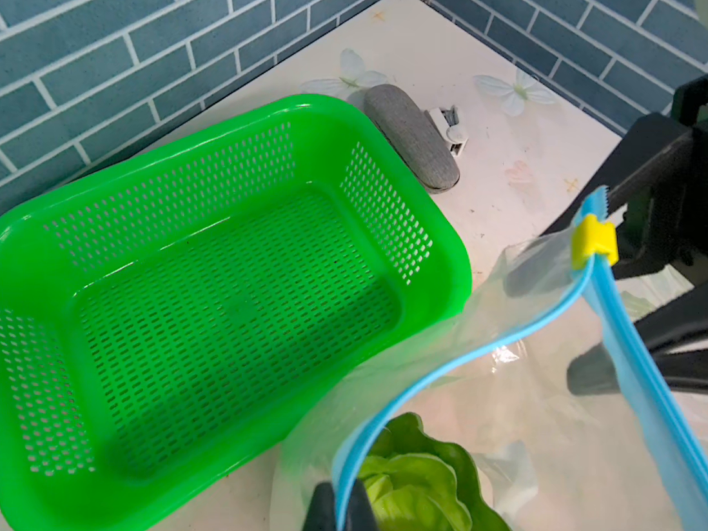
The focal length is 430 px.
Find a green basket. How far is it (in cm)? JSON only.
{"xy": [178, 295], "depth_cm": 43.3}
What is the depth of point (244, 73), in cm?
57.4
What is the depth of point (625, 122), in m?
0.622
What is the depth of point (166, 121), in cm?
52.7
